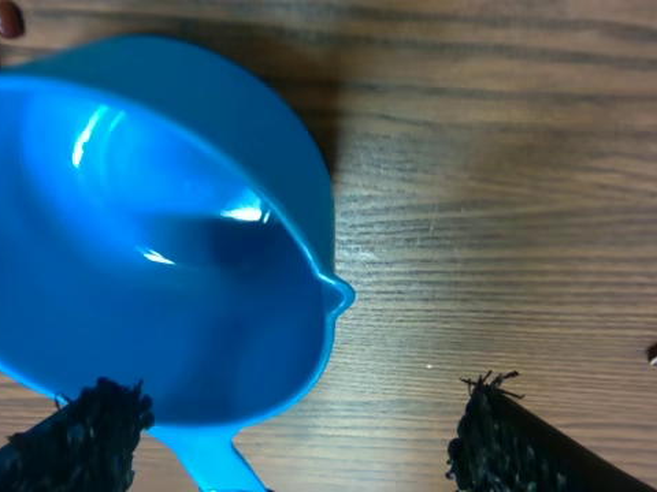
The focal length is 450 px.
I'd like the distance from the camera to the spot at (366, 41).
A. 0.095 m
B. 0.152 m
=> A. 0.095 m
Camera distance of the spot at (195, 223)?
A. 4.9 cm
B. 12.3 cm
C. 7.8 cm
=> B. 12.3 cm
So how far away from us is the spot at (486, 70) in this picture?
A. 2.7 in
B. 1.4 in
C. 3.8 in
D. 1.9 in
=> C. 3.8 in
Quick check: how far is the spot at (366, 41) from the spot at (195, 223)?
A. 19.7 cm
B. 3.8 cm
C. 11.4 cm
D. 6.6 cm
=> D. 6.6 cm
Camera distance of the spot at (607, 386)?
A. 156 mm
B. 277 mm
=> A. 156 mm
